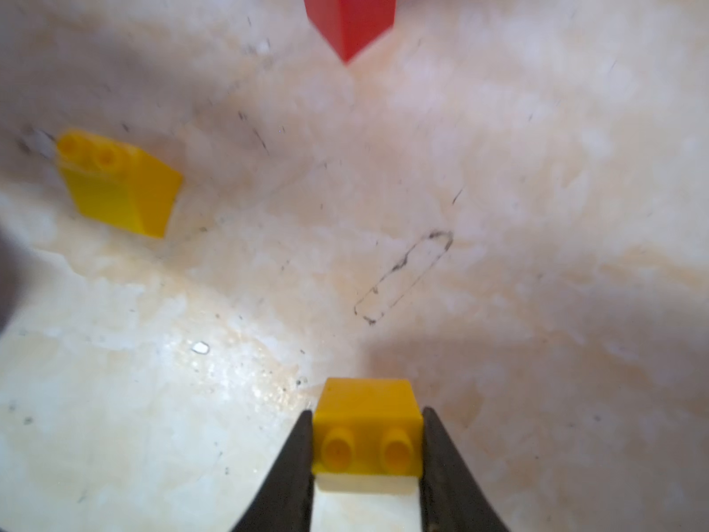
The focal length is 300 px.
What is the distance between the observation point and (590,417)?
5.34 inches

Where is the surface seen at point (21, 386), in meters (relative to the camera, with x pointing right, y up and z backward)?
(-0.158, -0.053, -0.144)

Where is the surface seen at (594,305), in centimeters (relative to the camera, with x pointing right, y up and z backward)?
(11.3, -1.7, -14.0)

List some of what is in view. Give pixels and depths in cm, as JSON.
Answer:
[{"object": "small yellow sloped lego brick", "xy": [365, 428], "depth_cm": 8.4}]

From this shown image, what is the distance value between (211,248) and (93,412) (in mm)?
89

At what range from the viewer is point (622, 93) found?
14.8cm

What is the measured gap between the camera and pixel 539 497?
0.438 feet

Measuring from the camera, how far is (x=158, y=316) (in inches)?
5.70

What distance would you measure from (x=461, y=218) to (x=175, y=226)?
0.141 metres

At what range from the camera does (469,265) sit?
0.469 feet

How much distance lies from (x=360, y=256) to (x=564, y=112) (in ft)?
0.405

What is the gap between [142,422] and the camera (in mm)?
141

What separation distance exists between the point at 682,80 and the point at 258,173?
0.220 metres

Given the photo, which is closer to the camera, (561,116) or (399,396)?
(399,396)

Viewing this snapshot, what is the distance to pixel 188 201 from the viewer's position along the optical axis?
14.9 cm

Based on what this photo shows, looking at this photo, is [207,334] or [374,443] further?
[207,334]

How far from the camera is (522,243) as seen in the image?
0.469 feet
